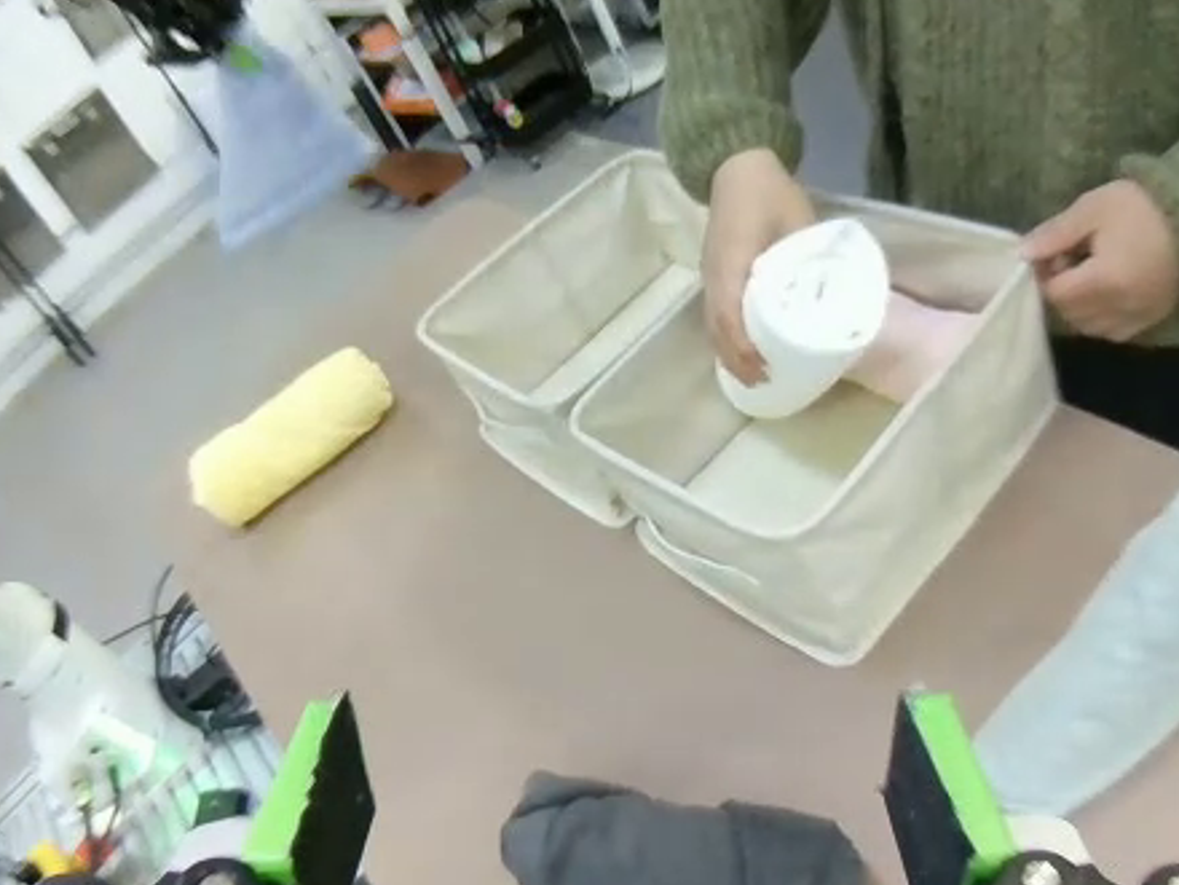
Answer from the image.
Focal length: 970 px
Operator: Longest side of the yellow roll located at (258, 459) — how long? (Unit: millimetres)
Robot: That's around 230 millimetres.
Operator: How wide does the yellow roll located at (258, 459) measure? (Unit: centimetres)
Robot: The yellow roll located at (258, 459): about 8.8 centimetres.
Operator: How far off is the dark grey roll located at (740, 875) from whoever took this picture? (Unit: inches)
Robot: Roughly 18.6 inches from the viewpoint.
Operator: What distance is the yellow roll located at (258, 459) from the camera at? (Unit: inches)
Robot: It's 36.8 inches away.
